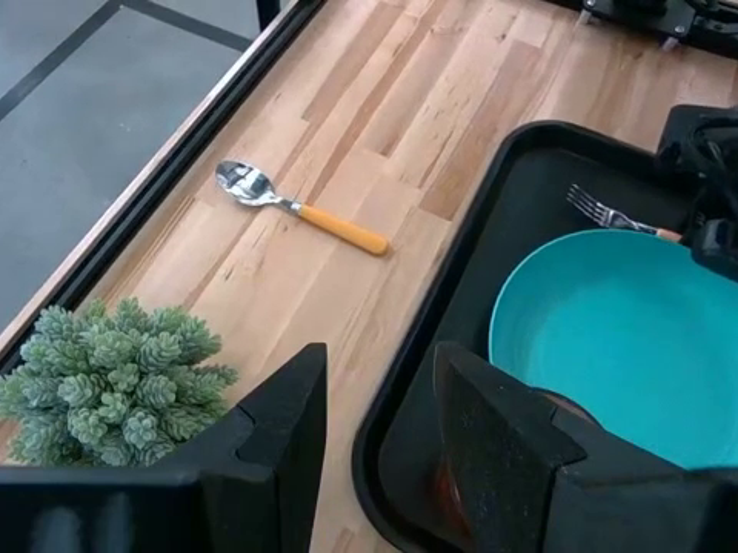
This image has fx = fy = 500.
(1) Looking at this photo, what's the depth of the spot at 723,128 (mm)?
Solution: 396 millimetres
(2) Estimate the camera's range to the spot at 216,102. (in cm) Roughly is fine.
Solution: 56 centimetres
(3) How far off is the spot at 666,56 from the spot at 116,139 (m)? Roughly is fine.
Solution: 1.61 metres
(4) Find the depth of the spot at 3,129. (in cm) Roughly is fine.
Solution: 165 centimetres
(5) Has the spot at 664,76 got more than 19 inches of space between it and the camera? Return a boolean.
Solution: true
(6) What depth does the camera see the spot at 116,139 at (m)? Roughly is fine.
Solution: 1.65 metres
